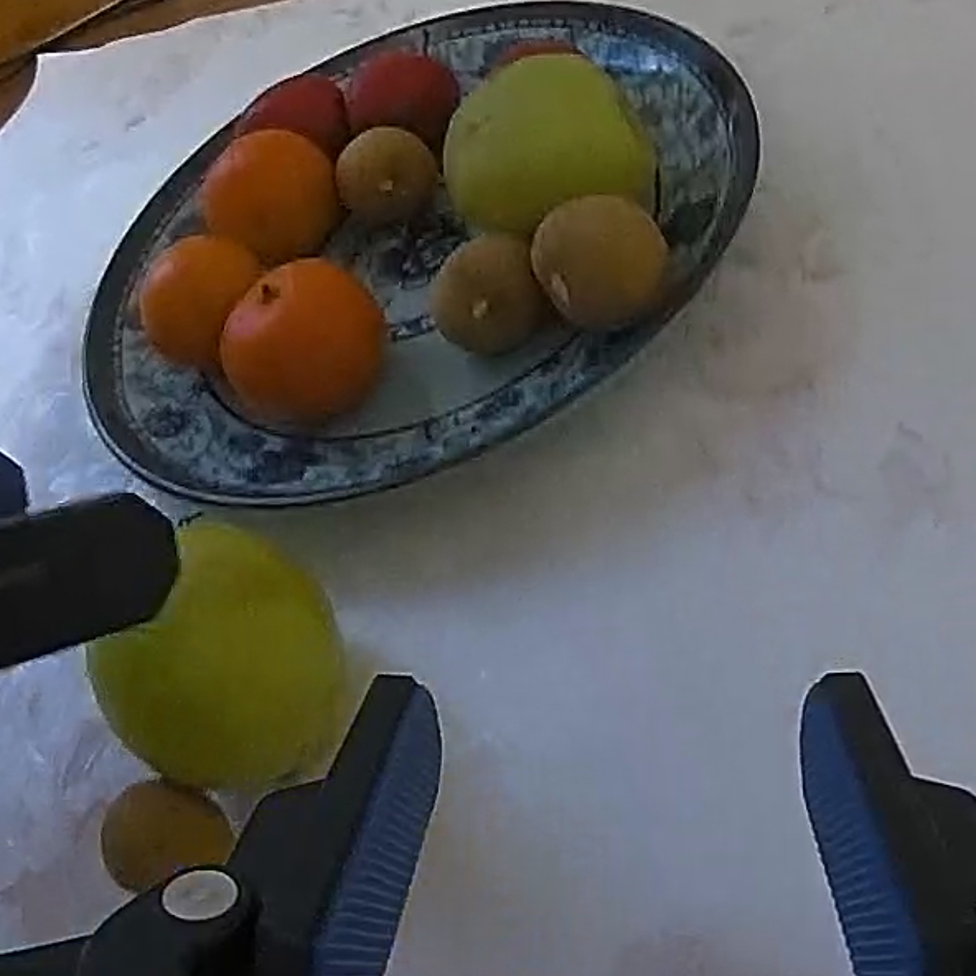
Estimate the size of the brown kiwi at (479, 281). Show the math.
Physical size ≈ 2.4 cm
Edge pixels: (467, 243), (503, 351)
Size in the image = √((503 - 467)² + (351 - 243)²) = 114 px
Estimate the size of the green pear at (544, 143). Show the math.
Physical size ≈ 4.2 cm
Edge pixels: (444, 167), (636, 122)
Size in the image = √((636 - 444)² + (167 - 122)²) = 197 px
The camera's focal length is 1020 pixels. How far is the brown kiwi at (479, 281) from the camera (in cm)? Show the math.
Depth = focal length × physical size / size in the image = 1020 × 2.4 / 114 = 21.5 cm
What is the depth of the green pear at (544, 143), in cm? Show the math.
Depth = focal length × physical size / size in the image = 1020 × 4.2 / 197 = 21.7 cm
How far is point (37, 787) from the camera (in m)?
0.181
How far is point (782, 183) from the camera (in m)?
0.234
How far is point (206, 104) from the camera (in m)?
0.349
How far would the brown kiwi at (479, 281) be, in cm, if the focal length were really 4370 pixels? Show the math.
Depth = focal length × physical size / size in the image = 4370 × 2.4 / 114 = 92.0 cm
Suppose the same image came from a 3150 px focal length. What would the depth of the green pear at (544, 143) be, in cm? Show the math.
Depth = focal length × physical size / size in the image = 3150 × 4.2 / 197 = 67.2 cm
